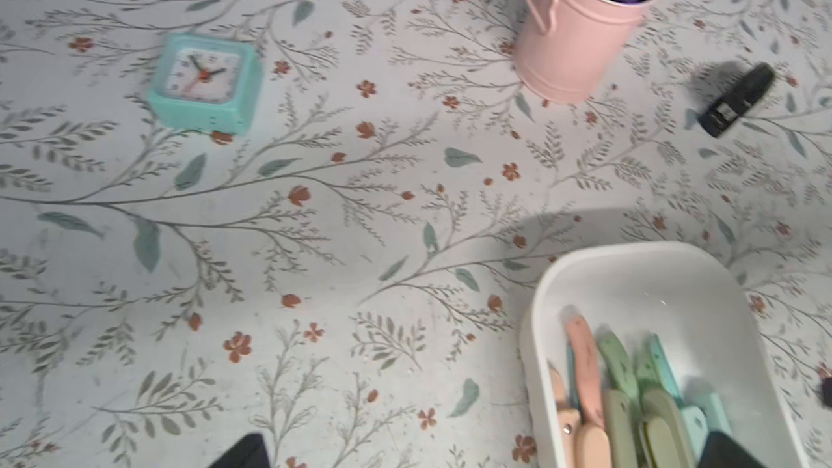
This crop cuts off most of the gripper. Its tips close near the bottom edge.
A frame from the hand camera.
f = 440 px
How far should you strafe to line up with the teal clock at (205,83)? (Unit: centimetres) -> left: 20.2
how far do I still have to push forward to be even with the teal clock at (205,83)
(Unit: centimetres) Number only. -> 26.0
